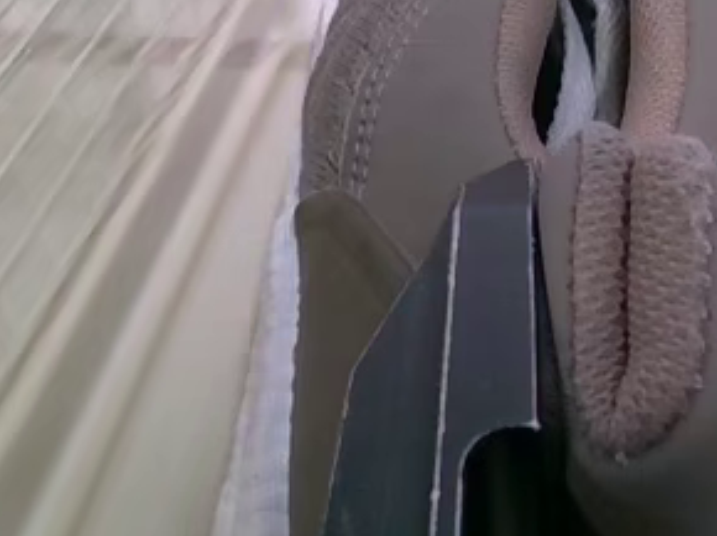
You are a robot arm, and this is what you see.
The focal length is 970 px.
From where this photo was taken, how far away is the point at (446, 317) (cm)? It's about 6.5 cm away.
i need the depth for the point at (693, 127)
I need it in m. 0.097 m.
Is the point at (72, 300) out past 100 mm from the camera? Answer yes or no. yes
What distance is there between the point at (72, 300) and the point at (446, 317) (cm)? I'd say 14.7 cm.
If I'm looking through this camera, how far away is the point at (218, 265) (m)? Its depth is about 0.205 m.
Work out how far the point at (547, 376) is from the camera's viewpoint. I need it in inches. Around 2.4 in.
